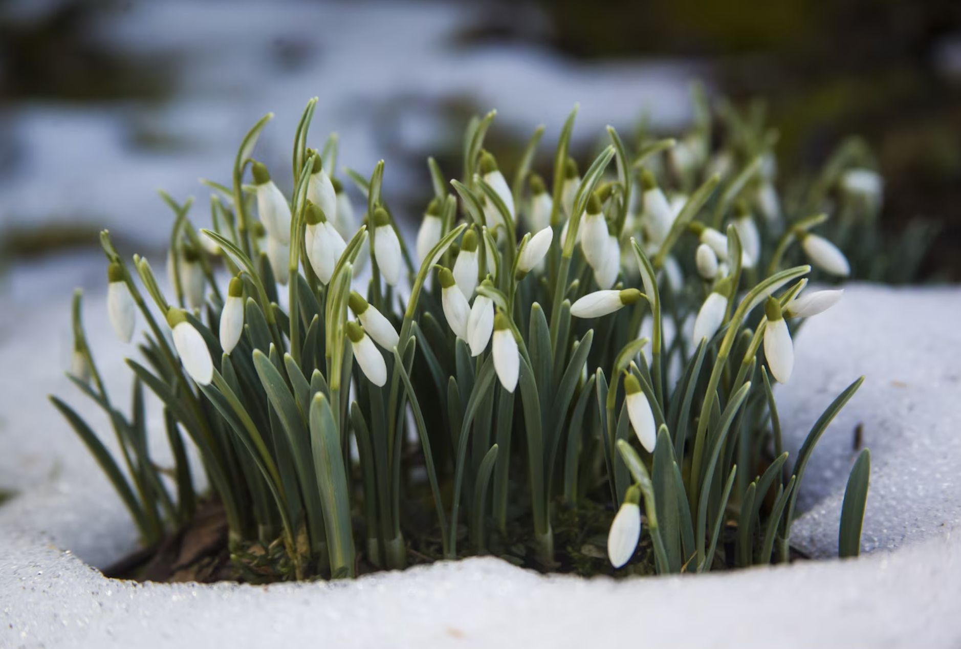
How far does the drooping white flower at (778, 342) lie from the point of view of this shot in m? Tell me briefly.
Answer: Roughly 0.365 meters.
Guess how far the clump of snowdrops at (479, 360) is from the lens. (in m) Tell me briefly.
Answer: I'd estimate 0.384 meters.
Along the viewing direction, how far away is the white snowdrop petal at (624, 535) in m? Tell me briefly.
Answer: The white snowdrop petal at (624, 535) sits about 0.348 meters away.
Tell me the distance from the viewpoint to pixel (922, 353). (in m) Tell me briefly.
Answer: Roughly 0.498 meters from the viewpoint.
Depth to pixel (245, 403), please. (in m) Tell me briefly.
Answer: 0.407 meters from the camera.
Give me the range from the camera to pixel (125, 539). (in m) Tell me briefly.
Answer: Around 0.492 meters.
